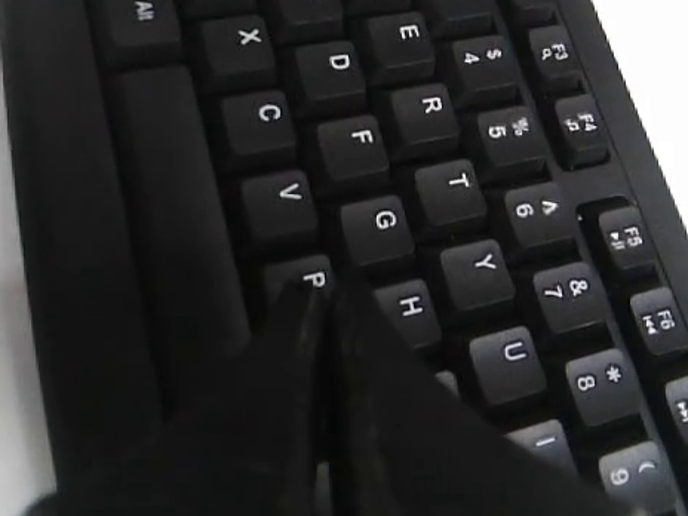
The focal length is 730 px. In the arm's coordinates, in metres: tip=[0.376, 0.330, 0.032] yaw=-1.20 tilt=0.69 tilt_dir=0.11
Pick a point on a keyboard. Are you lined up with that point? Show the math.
Keyboard: pixel (312, 63)
Where the gripper would land if lowered vertically: (294, 376)
Offset right in the image ~ 0.002 m
Offset up in the image ~ 0.069 m
Image right, in the arm's axes = (cos(yaw), sin(yaw)) = (cos(-1.20), sin(-1.20)) = (0.362, -0.932)
Image up, in the arm's axes = (-sin(yaw), cos(yaw)) = (0.932, 0.362)
Move = offset right * image right + offset up * image up = 0.002 * (0.362, -0.932) + 0.069 * (0.932, 0.362) = (0.065, 0.023) m
Target = tip + move = (0.376, 0.330) + (0.065, 0.023) = (0.441, 0.353) m
Distance to move = sqrt(0.065**2 + 0.023**2) = 0.069 m
Lined up (within 0.02 m)? 0.069 >= 0.02, so no
